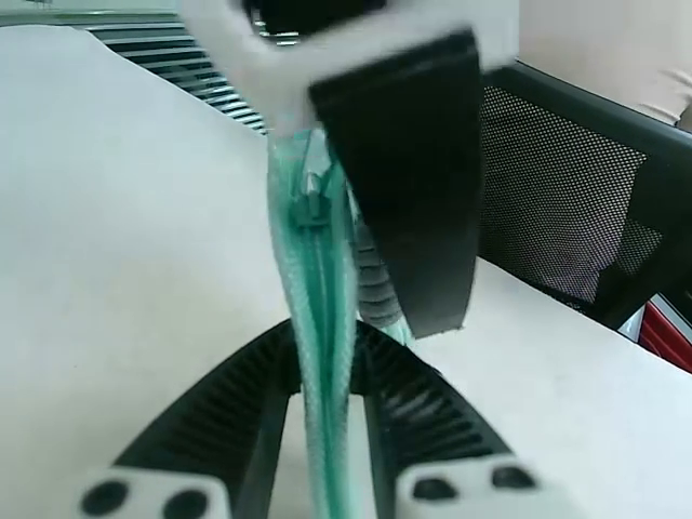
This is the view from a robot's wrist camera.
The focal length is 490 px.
Query: At what distance from the camera does pixel x=56, y=48 appear (meters)? No need to be exact. Tell me briefly.
Result: It's roughly 0.58 meters from the lens.
Query: Need depth of pixel x=511, y=483 from the camera. (Unit: meters) No need to be exact. Tell me briefly.
Result: 0.08 meters or so.
Query: What's the z-distance of pixel x=221, y=322 from the camera (meters)? No need to be exact. Tell me briefly.
Result: It's 0.34 meters away.
